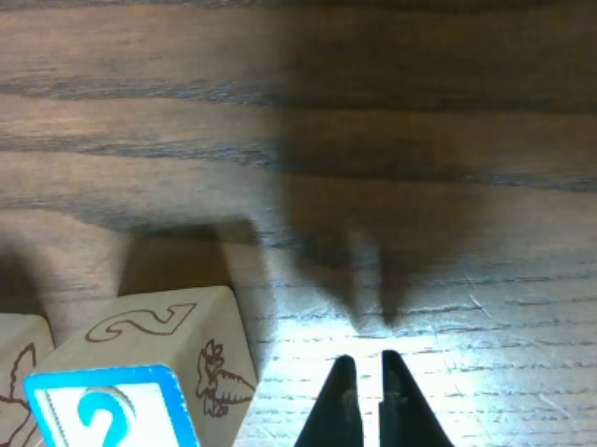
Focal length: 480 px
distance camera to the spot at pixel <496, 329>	10.0 cm.
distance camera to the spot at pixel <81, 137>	10.6 cm.
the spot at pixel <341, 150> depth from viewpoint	9.5 cm.
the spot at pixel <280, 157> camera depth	9.8 cm.
